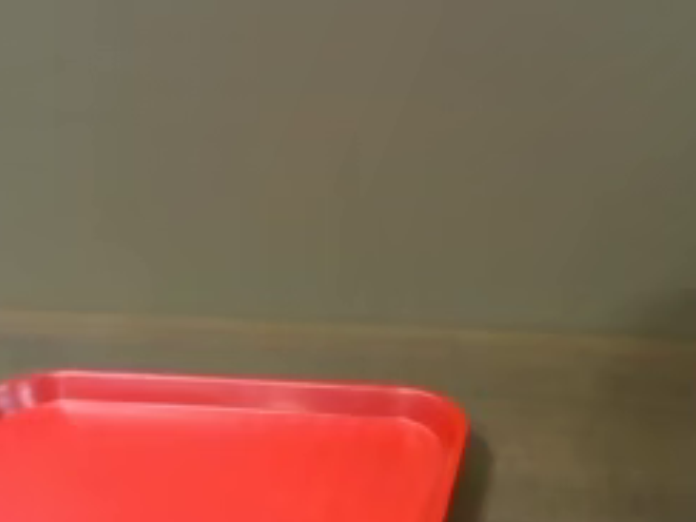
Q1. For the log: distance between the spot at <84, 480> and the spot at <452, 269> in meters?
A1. approximately 0.274 m

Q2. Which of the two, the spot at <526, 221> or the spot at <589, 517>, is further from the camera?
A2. the spot at <526, 221>

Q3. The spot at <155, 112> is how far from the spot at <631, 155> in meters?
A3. approximately 0.317 m

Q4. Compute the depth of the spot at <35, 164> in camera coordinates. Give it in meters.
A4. approximately 0.687 m

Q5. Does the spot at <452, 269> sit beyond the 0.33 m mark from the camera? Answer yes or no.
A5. yes

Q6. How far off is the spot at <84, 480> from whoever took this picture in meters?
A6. approximately 0.490 m

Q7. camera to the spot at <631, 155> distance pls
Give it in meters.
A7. approximately 0.572 m

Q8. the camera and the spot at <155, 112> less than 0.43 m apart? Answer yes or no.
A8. no

